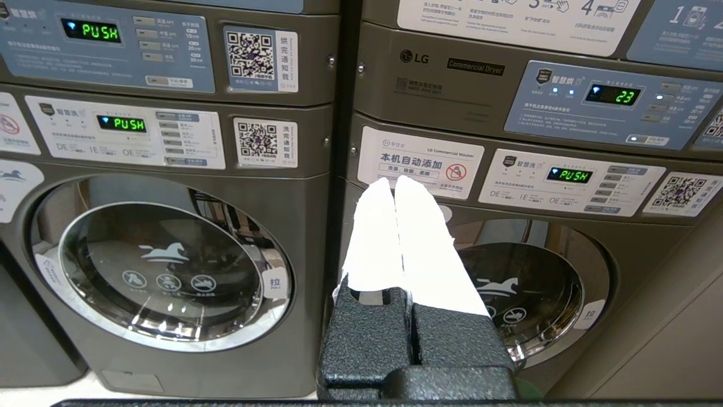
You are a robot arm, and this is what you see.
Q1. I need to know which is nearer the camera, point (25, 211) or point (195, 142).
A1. point (195, 142)

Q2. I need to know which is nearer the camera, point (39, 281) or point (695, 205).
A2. point (695, 205)

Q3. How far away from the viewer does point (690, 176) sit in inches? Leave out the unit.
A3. 23.3

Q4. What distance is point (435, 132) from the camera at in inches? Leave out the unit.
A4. 21.8

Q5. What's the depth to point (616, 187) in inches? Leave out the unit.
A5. 23.5

